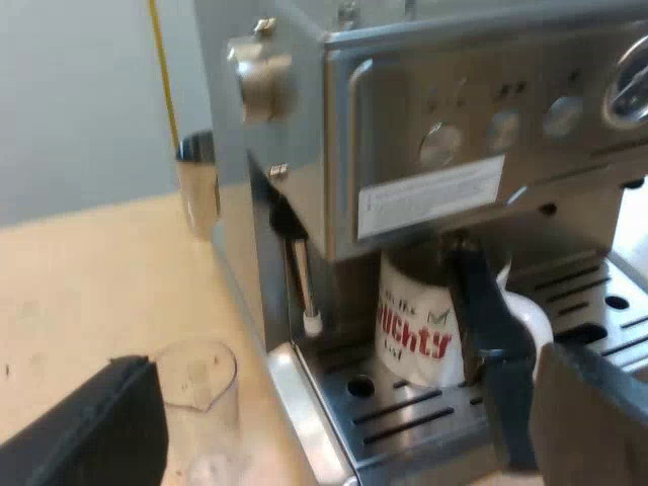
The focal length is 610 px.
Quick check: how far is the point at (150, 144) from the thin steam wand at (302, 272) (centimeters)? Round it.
89

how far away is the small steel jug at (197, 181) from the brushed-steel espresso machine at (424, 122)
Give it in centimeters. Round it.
38

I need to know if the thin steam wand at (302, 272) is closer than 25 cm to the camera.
No.

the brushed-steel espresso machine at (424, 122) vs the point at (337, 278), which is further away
point at (337, 278)

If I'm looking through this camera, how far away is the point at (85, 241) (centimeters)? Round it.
63

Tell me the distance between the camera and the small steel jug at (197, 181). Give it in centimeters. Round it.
58

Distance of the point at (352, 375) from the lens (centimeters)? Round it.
43

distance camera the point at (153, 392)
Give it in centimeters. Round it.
11

